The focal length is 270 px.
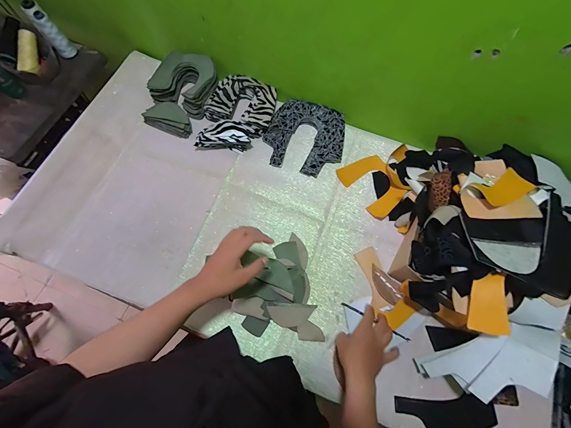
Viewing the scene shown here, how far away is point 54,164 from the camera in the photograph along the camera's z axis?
26.10 inches

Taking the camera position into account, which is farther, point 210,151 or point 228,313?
point 210,151

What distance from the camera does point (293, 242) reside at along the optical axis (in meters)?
0.612

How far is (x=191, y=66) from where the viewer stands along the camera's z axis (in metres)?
0.733

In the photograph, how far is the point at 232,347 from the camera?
0.517m

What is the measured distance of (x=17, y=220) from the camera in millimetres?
617

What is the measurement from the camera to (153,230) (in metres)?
0.621

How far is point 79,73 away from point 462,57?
96.7cm

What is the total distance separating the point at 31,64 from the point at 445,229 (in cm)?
108.7

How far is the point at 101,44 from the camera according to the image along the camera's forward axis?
802 mm

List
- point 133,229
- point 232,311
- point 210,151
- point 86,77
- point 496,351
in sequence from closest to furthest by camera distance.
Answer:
point 496,351, point 232,311, point 133,229, point 210,151, point 86,77

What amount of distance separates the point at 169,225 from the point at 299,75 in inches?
19.02

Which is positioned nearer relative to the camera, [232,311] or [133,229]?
[232,311]

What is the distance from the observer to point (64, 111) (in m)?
0.748

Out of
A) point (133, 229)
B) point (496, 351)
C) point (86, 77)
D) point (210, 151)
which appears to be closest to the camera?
point (496, 351)

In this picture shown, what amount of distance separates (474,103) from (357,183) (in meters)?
0.274

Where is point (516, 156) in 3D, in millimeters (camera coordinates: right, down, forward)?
(495, -124, 586)

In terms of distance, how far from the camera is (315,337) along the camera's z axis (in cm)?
54.6

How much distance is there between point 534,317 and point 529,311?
1.2cm

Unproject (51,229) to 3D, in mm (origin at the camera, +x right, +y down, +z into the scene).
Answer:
(-528, 36, 617)

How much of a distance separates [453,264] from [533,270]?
10.2 cm

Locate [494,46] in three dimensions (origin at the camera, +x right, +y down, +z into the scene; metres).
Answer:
(0.339, -0.272, 0.444)

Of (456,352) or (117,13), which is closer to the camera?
(456,352)
